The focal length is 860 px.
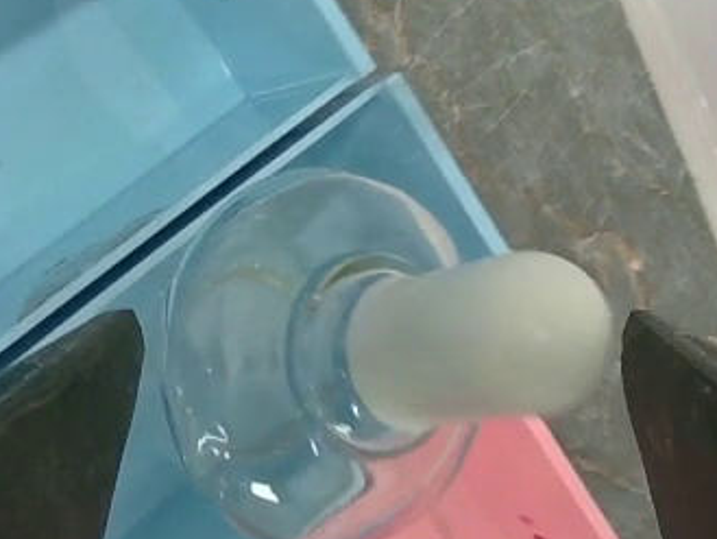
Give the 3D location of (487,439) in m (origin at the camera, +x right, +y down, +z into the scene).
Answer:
(0.038, 0.050, 0.253)

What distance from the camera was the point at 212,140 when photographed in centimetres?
24.5

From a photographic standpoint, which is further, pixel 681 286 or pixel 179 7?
pixel 681 286

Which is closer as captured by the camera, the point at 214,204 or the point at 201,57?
the point at 214,204

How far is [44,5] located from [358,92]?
0.096 meters

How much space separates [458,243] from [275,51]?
2.72 inches

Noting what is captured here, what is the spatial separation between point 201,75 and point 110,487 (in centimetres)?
14.5

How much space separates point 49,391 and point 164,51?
0.506 feet

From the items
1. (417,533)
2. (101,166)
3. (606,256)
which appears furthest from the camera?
(606,256)

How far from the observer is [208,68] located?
0.250 meters

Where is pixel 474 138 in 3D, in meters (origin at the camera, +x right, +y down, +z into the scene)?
(0.041, -0.046, 0.296)

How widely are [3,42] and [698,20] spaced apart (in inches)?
9.60

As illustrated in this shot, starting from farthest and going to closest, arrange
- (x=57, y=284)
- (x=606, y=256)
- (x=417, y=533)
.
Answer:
1. (x=606, y=256)
2. (x=417, y=533)
3. (x=57, y=284)

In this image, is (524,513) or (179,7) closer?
(179,7)

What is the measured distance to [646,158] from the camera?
0.331 metres

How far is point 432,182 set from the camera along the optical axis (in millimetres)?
210

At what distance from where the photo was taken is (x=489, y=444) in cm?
25.5

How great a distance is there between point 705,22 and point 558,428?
0.537 ft

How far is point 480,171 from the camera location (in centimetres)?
29.9

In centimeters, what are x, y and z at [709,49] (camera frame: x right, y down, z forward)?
(13.6, -8.5, 31.9)

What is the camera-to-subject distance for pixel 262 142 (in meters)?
0.190

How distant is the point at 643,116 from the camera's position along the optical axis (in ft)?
1.082

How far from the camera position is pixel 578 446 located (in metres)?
0.327
